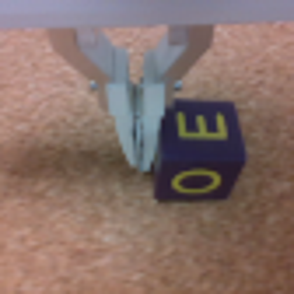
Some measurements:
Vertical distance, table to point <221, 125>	39 millimeters.
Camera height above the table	156 millimeters.
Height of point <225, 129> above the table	39 millimeters.
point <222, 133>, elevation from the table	38 millimeters.
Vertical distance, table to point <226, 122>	39 millimeters.
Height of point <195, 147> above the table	38 millimeters.
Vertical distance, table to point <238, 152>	37 millimeters.
